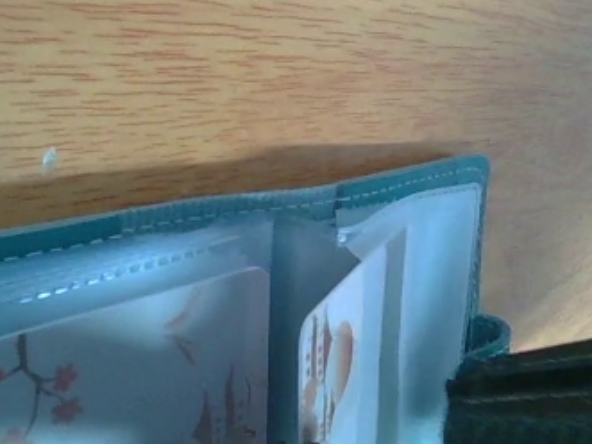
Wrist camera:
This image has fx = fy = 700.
**Question:** Estimate the distance from the camera to pixel x=528, y=97.
a: 35 centimetres
b: 19 centimetres
**Answer:** b

**Question:** I need to know which of pixel x=76, y=324 and pixel x=262, y=298 is farther from the camera.
a: pixel x=76, y=324
b: pixel x=262, y=298
**Answer:** b

**Question:** how far away is pixel x=263, y=362 from the camera in this shot
a: 20 centimetres
b: 4 centimetres
c: 11 centimetres
d: 7 centimetres
**Answer:** c

**Question:** Find the depth of pixel x=208, y=323.
a: 5 centimetres
b: 11 centimetres
**Answer:** b

**Question:** How far away does pixel x=435, y=385 sit from the point where this was shot?
a: 15 centimetres
b: 30 centimetres
**Answer:** a

**Question:** Estimate how far from the lens pixel x=244, y=253 is.
a: 7 centimetres
b: 11 centimetres
c: 5 centimetres
**Answer:** b

